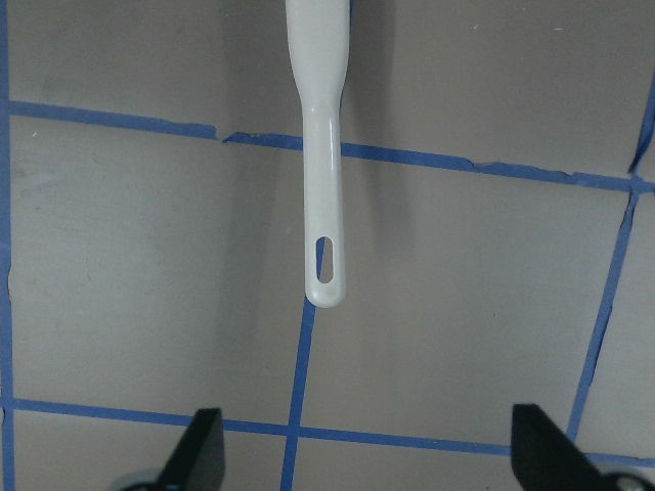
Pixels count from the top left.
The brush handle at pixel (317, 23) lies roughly 23.2 centimetres from the fingertips.
